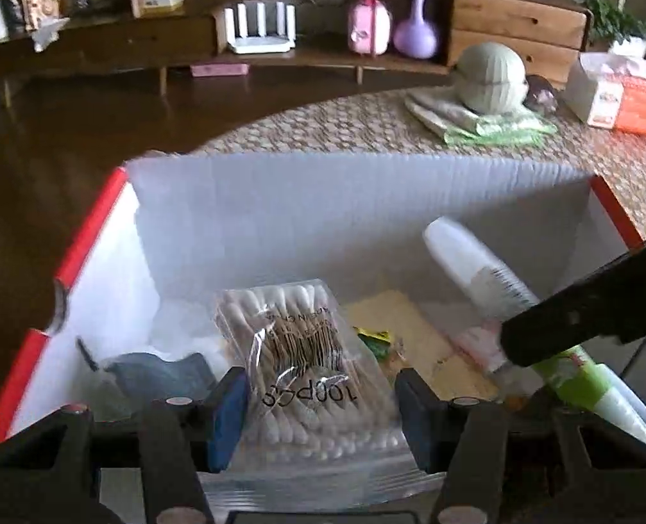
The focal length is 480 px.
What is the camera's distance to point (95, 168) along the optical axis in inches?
57.10

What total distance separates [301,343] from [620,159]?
51.2 cm

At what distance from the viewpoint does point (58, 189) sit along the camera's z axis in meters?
1.377

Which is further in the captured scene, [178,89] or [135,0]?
[178,89]

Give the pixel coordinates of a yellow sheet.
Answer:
(405, 330)

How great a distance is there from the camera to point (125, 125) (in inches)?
64.95

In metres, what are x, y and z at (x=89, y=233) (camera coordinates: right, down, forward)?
(-0.111, -0.014, 0.211)

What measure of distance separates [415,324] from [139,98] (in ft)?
6.198

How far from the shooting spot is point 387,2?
1573mm

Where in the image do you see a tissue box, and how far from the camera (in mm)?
(616, 93), 510 mm

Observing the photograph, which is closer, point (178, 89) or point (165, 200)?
point (165, 200)

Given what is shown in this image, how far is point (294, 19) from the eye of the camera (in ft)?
5.488

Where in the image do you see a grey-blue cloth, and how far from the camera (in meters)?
[161,375], 0.210 meters

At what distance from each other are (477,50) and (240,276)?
0.390 m

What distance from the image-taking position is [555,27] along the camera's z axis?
1.418 metres

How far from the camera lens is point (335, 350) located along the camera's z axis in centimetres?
16.3

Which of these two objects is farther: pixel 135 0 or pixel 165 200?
pixel 135 0

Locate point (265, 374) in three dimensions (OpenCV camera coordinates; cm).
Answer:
(-1.9, 3.7, 15.3)

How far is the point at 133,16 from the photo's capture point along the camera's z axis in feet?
5.162

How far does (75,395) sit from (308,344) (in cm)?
11.3
